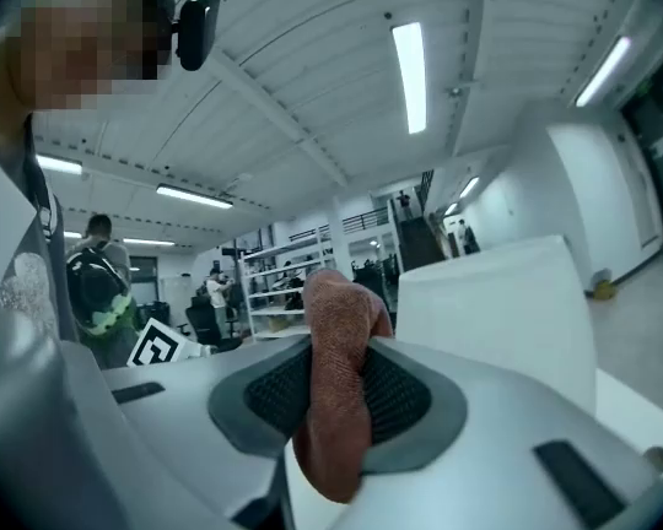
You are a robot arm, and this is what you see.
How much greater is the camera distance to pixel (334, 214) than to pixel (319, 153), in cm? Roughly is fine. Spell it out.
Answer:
One hundred twenty centimetres.
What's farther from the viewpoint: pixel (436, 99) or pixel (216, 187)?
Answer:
Pixel (216, 187).
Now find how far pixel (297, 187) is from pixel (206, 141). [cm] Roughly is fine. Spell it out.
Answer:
One hundred eighty-eight centimetres.
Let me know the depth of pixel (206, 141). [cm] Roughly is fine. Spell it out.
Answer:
One hundred seventy-four centimetres.
